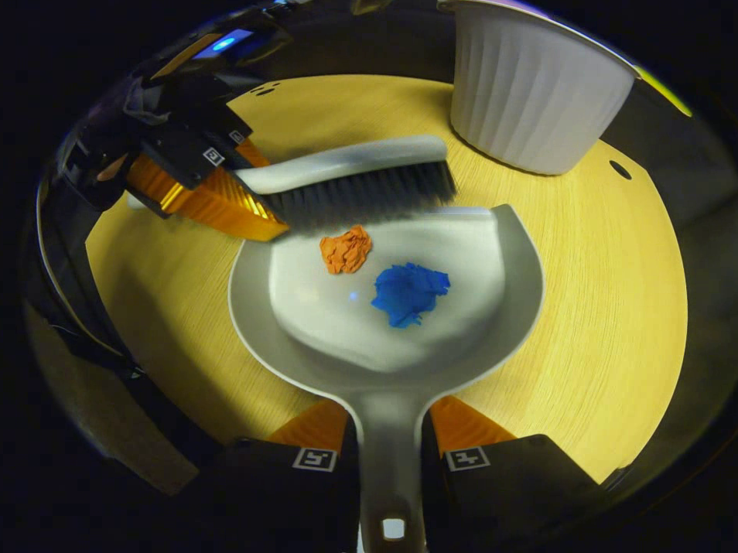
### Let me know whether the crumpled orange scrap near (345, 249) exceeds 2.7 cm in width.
yes

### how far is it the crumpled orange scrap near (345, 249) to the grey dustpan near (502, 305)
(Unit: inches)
approximately 4.7 in

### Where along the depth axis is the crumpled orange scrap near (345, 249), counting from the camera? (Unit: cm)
approximately 17.7 cm

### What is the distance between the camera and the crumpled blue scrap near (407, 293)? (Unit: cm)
approximately 16.5 cm

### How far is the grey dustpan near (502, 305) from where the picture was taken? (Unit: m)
approximately 0.155 m

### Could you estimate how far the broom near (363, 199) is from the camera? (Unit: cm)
approximately 15.5 cm

